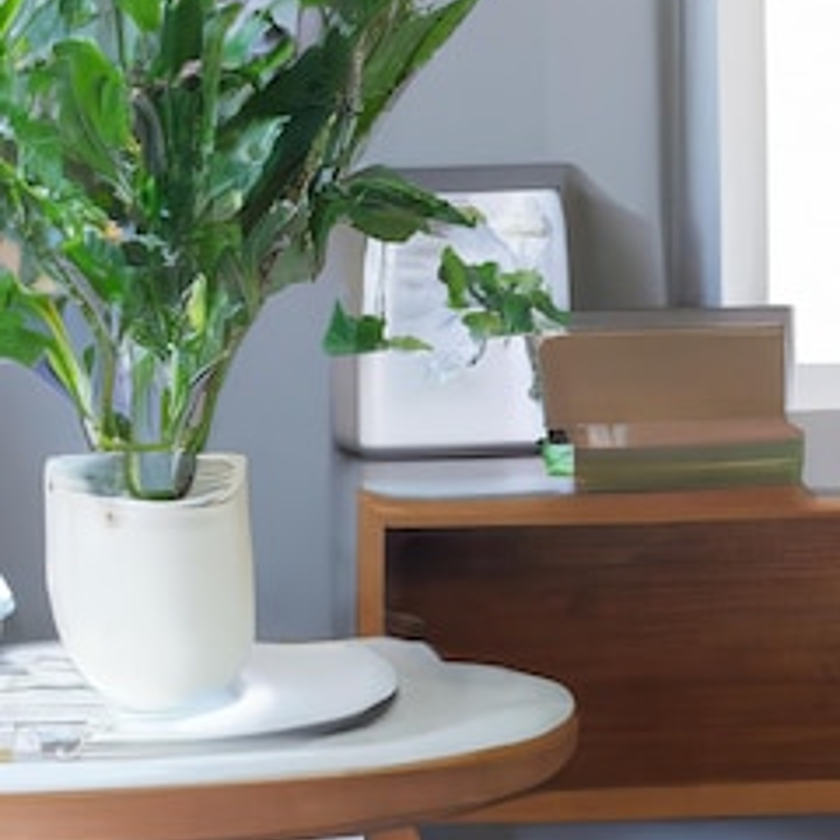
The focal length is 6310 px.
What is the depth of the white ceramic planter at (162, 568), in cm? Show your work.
Edges: (204, 454), (204, 708)
Real span ≈ 17.6 cm
Span in the image = 708 − 454 = 254 px
Distance = focal length × real span ÷ span in the image = 6310 × 17.6 ÷ 254 = 437.2 cm
